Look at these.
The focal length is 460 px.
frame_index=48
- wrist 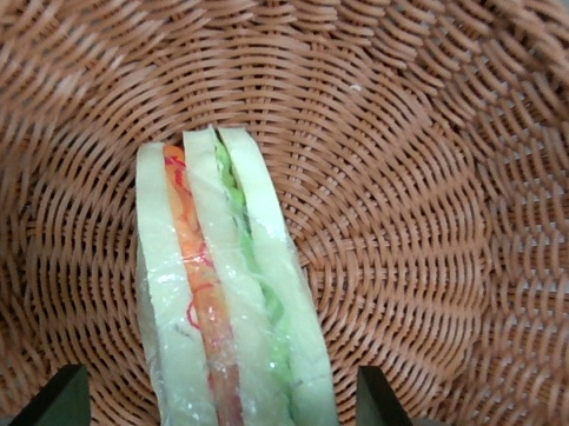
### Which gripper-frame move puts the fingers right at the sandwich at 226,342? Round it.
0 centimetres to the right / 2 centimetres up / 3 centimetres back

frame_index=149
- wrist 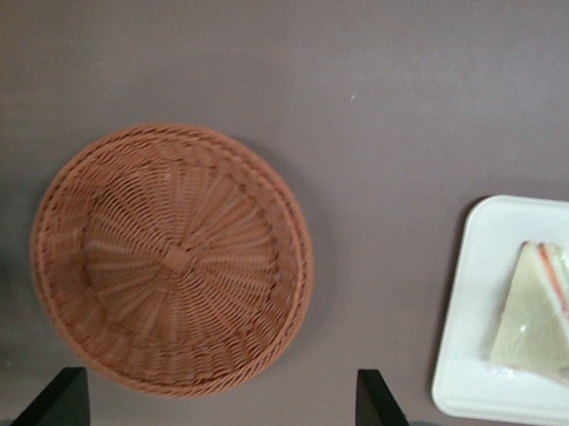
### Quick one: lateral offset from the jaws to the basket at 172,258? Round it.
8 centimetres to the left

